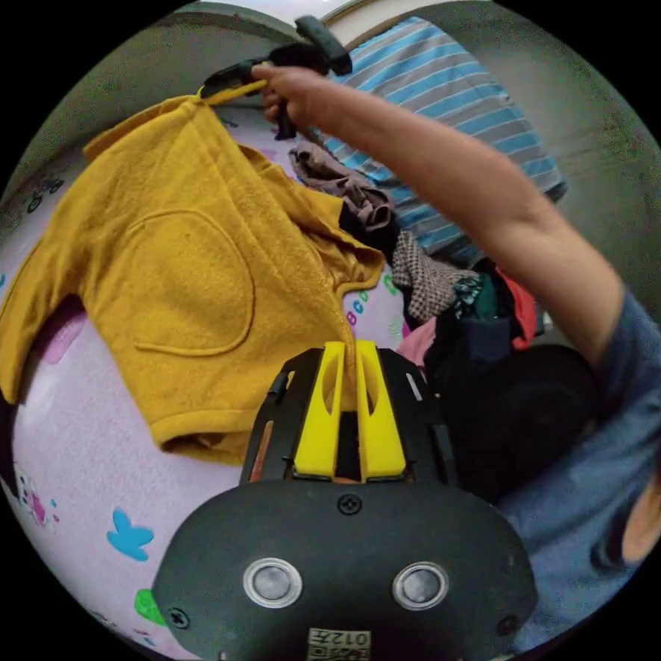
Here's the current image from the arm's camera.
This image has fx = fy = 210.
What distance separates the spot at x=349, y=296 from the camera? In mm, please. 597
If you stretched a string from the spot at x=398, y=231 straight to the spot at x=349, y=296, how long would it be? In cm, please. 47.2
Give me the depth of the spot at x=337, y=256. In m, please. 0.561
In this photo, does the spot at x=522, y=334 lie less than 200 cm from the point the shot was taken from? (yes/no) Yes.
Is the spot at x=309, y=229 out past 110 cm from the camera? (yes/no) No.
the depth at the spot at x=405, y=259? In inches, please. 32.3
